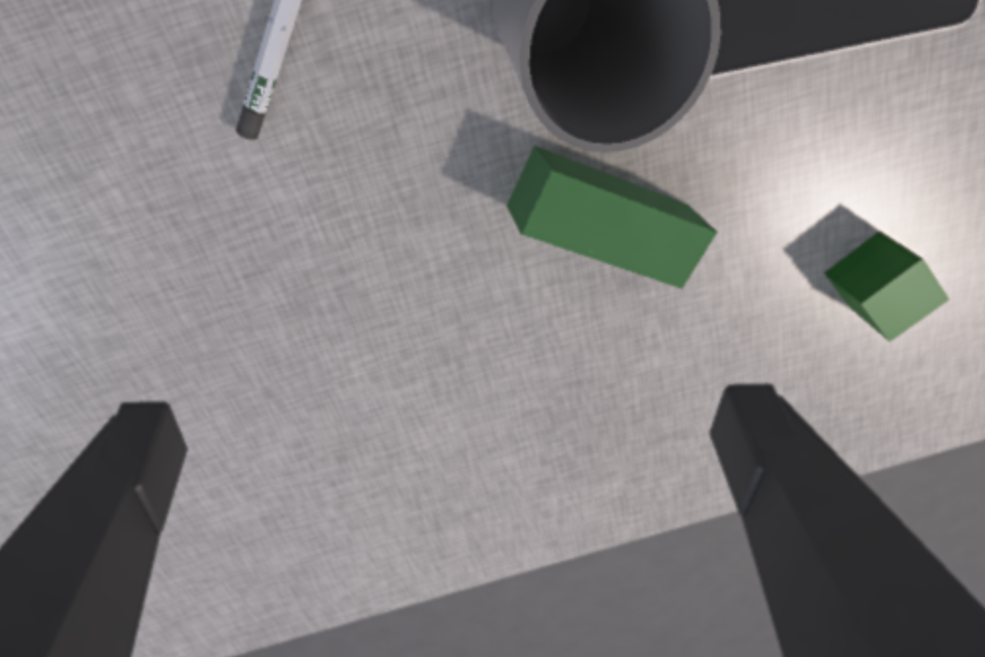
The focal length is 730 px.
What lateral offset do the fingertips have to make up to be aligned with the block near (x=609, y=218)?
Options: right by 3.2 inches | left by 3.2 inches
right by 3.2 inches

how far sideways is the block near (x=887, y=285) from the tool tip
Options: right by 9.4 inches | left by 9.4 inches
right by 9.4 inches

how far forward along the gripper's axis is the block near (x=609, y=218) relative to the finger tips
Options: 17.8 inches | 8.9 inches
8.9 inches

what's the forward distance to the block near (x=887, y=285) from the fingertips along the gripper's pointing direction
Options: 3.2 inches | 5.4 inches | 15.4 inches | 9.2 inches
9.2 inches

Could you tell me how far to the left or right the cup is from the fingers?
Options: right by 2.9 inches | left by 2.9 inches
right by 2.9 inches

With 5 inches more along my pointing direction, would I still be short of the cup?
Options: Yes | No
Yes

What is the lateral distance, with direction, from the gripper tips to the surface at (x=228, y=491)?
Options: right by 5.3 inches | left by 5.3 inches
left by 5.3 inches

